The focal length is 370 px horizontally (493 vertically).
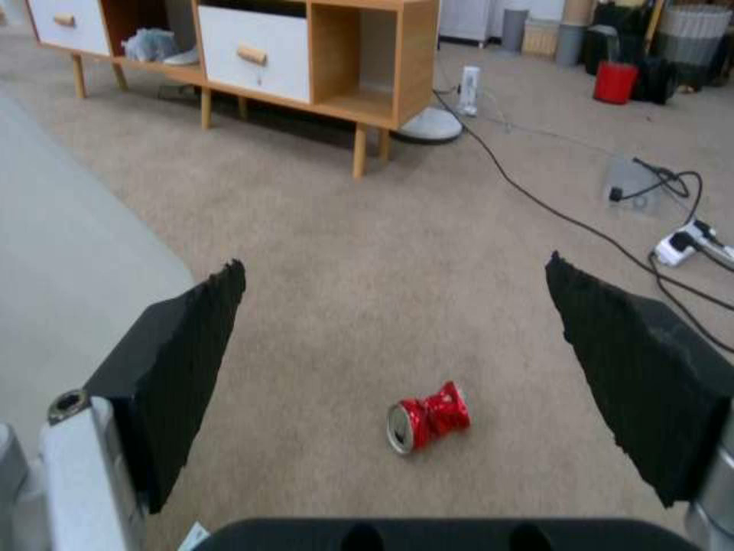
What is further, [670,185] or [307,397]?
[670,185]

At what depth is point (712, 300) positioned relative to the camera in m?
0.82

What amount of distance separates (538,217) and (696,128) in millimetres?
1444

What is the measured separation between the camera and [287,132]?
1517 mm

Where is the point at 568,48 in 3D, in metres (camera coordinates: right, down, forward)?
(1.636, -1.390, 3.022)

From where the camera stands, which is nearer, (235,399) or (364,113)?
(235,399)

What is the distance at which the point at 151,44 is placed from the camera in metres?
1.50

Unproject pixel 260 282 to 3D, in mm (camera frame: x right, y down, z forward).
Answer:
(-233, 10, 811)

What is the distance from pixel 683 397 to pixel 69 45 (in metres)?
2.20

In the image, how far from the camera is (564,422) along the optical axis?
0.59 meters

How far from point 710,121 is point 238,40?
7.736 ft

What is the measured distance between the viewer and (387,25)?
1.30 metres

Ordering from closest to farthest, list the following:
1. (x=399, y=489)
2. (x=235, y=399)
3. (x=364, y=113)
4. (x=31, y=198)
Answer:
(x=31, y=198), (x=399, y=489), (x=235, y=399), (x=364, y=113)

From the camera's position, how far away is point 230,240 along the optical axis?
0.93m

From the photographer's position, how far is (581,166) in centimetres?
140.4

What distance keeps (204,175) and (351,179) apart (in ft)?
1.54

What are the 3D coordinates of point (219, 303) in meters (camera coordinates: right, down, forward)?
(-0.042, 0.006, 0.104)

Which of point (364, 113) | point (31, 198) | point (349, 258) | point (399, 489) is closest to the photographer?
point (31, 198)

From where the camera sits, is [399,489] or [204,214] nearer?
[399,489]

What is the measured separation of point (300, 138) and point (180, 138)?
0.46 m

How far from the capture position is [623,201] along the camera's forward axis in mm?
1189

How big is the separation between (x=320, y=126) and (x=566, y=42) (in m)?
2.50

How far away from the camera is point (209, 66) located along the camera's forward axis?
1.36 meters
